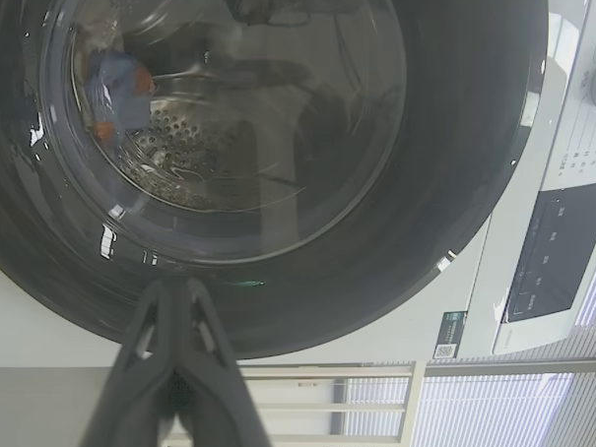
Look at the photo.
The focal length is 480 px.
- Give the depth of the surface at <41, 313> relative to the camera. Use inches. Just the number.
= 18.5
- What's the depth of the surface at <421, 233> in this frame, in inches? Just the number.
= 16.3
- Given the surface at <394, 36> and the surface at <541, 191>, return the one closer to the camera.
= surface at <394, 36>
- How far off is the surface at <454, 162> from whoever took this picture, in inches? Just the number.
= 15.3
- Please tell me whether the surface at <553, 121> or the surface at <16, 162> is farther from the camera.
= surface at <553, 121>
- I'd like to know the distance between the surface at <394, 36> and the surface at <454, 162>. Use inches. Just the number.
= 4.1
